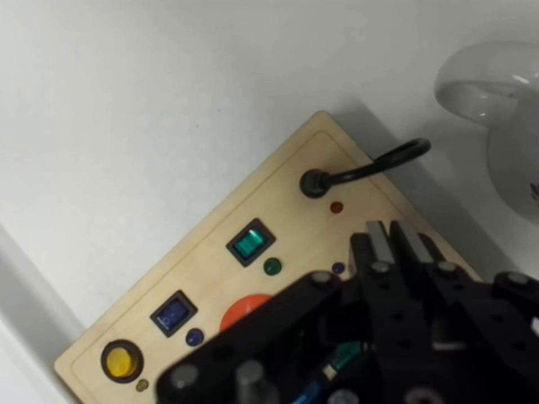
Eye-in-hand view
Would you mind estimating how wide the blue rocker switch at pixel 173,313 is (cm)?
roughly 1.4 cm

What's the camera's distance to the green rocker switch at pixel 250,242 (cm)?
19.8 cm.

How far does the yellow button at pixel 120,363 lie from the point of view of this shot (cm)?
Looks like 21.1 cm.

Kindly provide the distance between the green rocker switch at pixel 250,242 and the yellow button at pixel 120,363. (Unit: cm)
Around 9.4 cm.

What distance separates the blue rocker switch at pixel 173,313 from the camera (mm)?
About 207 mm.

